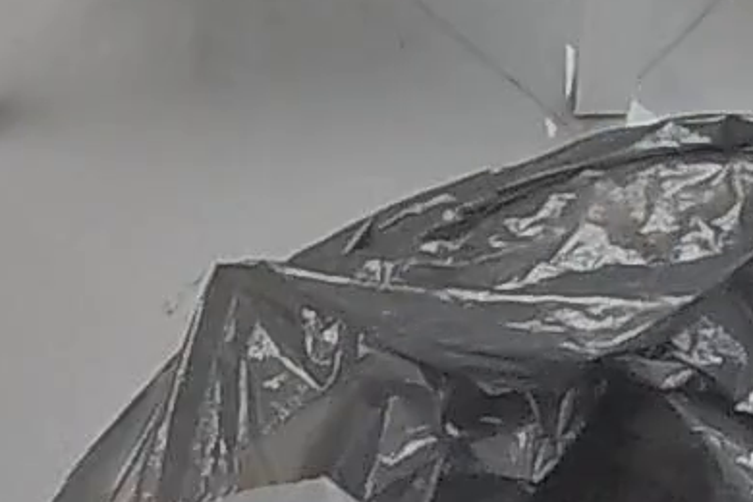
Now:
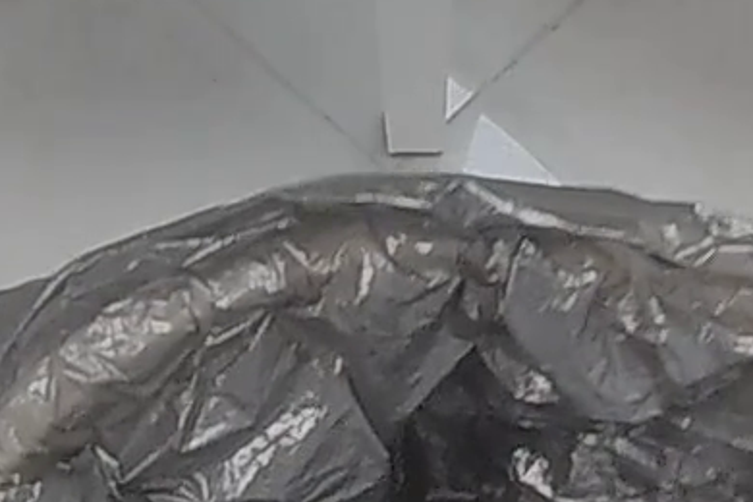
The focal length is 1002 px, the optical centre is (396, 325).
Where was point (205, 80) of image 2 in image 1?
[395, 46]
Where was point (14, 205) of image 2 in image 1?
[211, 169]
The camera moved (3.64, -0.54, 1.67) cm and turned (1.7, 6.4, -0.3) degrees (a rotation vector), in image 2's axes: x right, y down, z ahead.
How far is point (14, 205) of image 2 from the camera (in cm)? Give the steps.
Match in image 1: (211, 169)
Lens distortion: too large to triangulate
Depth by eye ≈ 44.1 cm
